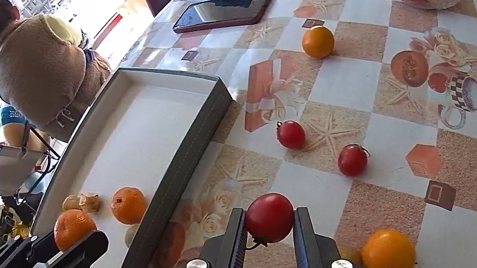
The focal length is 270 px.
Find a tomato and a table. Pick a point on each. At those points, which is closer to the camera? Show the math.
Tomato: pixel (270, 217), depth ≈ 10.7 cm
Table: pixel (460, 155), depth ≈ 18.0 cm
Comparison: 10.7 < 18.0
Closer: tomato
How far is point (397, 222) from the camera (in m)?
0.176
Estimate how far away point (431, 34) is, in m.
0.244
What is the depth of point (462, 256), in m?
0.146
